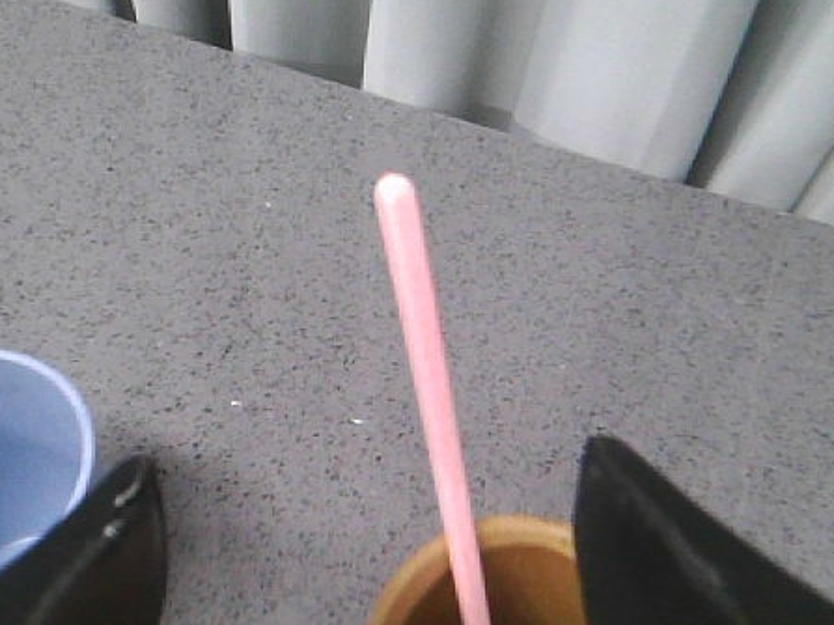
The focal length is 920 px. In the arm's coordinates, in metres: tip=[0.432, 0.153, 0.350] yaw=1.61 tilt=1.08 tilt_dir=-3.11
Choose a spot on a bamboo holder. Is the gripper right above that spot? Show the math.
Bamboo holder: at (417, 609)
Spot straight below the gripper: below the image
Gap right in the image ≈ 0.009 m
Gap up in the image ≈ 0.032 m
Image right, in the arm's axes = (cos(yaw), sin(yaw)) = (cos(1.61), sin(1.61)) = (-0.039, 0.999)
Image up, in the arm's axes = (-sin(yaw), cos(yaw)) = (-0.999, -0.039)
Move = gap right × image right + gap up × image up = 0.009 × (-0.039, 0.999) + 0.032 × (-0.999, -0.039) = (-0.032, 0.008) m
Goal = tip + move = (0.432, 0.153) + (-0.032, 0.008) = (0.400, 0.161) m
Distance to move = √((-0.032)² + 0.008²) = 0.033 m
Lined up (within 0.02 m)? 0.033 ≥ 0.02, so no
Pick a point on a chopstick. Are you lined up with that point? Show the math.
Chopstick: at (433, 418)
Spot straight below the gripper: below the image
Gap right in the image ≈ 0.012 m
Gap up in the image ≈ 0.056 m
Image right, in the arm's axes = (cos(yaw), sin(yaw)) = (cos(1.61), sin(1.61)) = (-0.039, 0.999)
Image up, in the arm's axes = (-sin(yaw), cos(yaw)) = (-0.999, -0.039)
Move = gap right × image right + gap up × image up = 0.012 × (-0.039, 0.999) + 0.056 × (-0.999, -0.039) = (-0.056, 0.010) m
Goal = tip + move = (0.432, 0.153) + (-0.056, 0.010) = (0.376, 0.163) m
Distance to move = √((-0.056)² + 0.010²) = 0.057 m
Lined up (within 0.02 m)? 0.057 ≥ 0.02, so no
